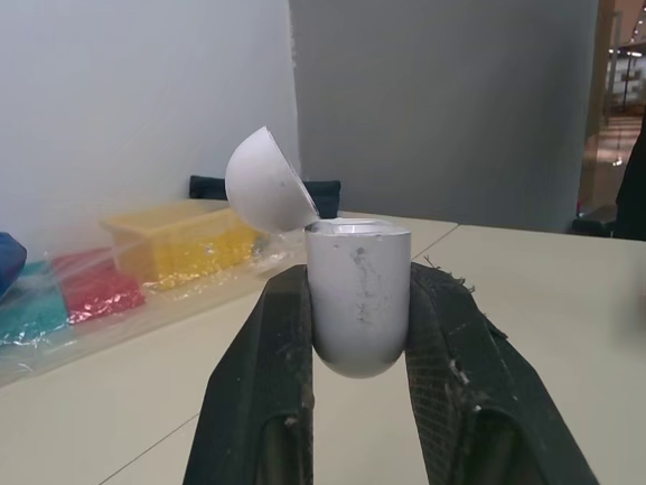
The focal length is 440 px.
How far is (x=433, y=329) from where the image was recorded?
0.233ft

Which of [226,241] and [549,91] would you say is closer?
[226,241]

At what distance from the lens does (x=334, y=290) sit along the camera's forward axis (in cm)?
7.9

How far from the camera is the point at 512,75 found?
33.05 inches

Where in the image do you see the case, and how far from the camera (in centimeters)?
(356, 297), 7.8 centimeters

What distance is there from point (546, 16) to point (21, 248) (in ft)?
3.103

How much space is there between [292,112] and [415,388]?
0.919 m

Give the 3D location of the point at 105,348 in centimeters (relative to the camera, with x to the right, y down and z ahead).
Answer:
(-19.9, 9.8, 40.0)

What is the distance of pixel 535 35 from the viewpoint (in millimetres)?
832

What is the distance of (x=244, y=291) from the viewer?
50.4 centimetres

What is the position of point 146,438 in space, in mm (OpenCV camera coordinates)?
(-113, 125, 277)

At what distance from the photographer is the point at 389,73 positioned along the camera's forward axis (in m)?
0.850

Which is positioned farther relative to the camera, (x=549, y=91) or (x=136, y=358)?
(x=549, y=91)

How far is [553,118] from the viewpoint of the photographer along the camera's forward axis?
89.2 centimetres

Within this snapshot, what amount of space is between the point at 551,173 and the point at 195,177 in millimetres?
726

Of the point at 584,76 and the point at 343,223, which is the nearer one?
the point at 343,223

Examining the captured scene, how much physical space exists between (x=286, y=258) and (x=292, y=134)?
47.8cm

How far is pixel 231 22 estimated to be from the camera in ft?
2.595
